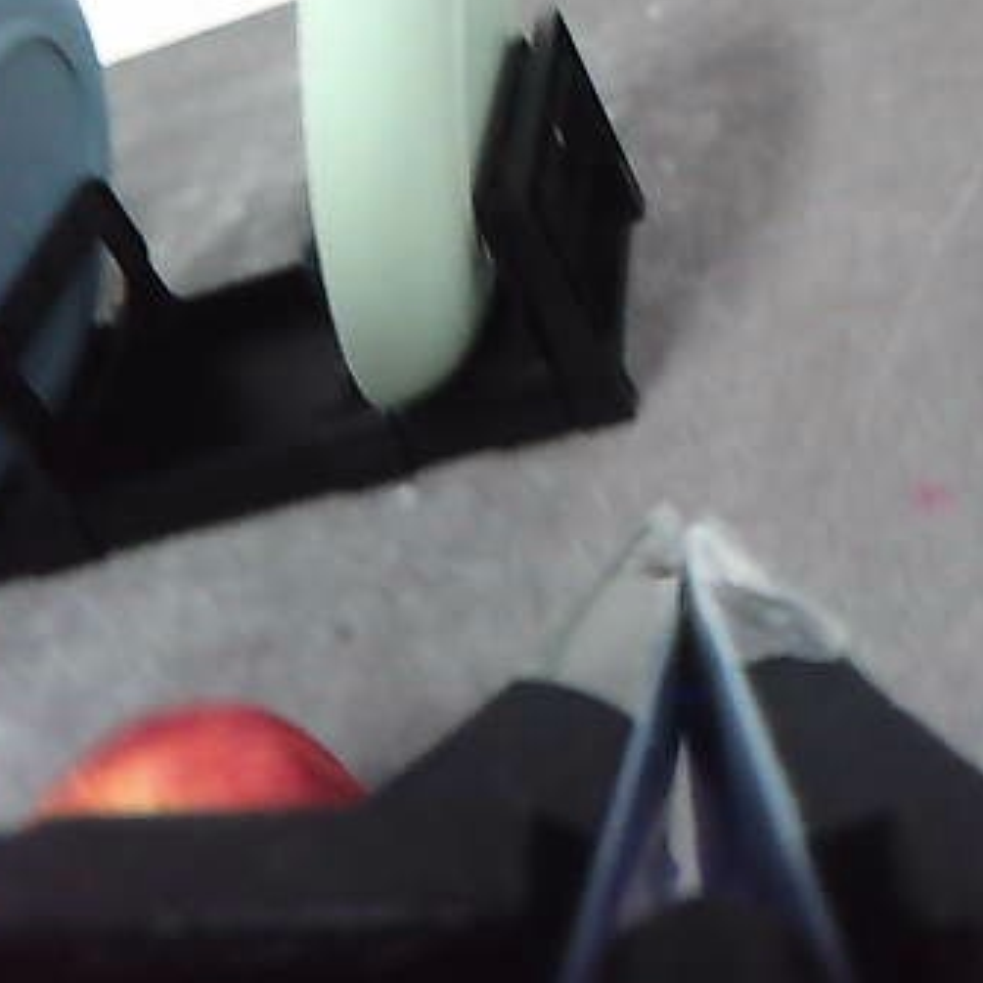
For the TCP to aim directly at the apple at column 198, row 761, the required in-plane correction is 9 centimetres to the left and 10 centimetres down.
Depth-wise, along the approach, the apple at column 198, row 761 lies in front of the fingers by 9 centimetres.
